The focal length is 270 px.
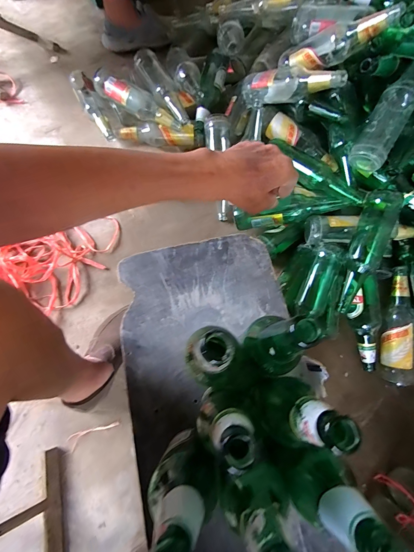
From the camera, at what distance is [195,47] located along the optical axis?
0.916 metres

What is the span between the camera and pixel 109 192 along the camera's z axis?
230 mm

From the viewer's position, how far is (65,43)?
1015 millimetres

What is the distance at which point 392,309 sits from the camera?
63.4 cm

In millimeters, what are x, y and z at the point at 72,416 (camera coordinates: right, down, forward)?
(-318, 332, 636)

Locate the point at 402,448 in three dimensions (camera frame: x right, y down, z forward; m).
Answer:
(0.463, 0.408, 0.634)

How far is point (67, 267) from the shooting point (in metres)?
0.698

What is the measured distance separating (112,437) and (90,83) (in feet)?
3.292

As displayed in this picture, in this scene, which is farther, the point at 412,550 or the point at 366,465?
the point at 366,465

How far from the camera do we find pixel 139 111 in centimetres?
76.7

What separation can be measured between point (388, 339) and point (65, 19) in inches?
60.53

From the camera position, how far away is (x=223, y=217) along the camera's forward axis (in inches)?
29.21

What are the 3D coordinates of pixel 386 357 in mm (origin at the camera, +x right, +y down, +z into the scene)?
(414, 188, 618)

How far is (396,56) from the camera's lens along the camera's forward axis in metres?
0.571

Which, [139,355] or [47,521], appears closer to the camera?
[139,355]

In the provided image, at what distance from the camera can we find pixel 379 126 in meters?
0.586

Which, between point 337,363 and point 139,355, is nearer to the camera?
point 139,355

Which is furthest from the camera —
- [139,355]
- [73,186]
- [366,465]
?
[366,465]

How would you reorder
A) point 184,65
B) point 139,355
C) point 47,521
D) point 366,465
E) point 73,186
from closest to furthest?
point 73,186, point 139,355, point 47,521, point 366,465, point 184,65

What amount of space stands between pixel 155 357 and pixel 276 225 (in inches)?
16.79

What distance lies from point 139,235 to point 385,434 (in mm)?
804

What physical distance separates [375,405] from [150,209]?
2.455 ft
